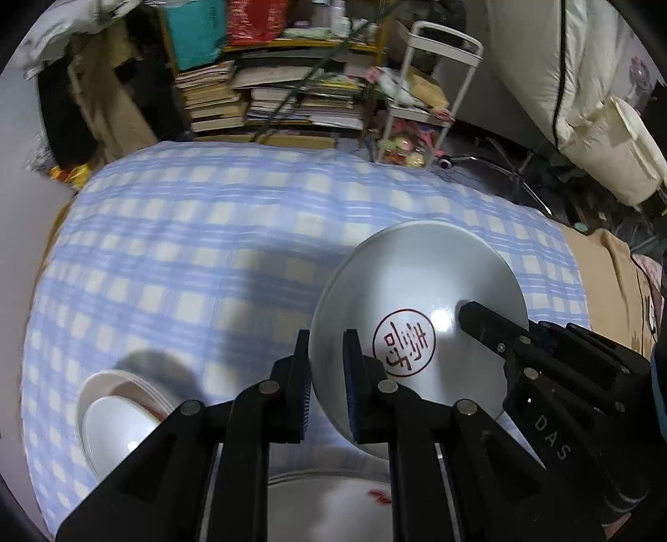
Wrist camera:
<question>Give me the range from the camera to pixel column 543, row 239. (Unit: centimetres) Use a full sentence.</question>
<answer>The picture puts pixel column 543, row 239 at a depth of 29.6 cm.</answer>
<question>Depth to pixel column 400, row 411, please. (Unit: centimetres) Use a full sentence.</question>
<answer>The distance between the lens and pixel column 400, row 411 is 6.5 cm.</answer>
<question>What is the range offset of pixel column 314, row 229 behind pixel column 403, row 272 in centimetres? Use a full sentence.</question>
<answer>The extra depth of pixel column 314, row 229 over pixel column 403, row 272 is 12.2 cm.</answer>
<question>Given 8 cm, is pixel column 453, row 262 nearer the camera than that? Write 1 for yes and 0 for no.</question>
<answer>0</answer>
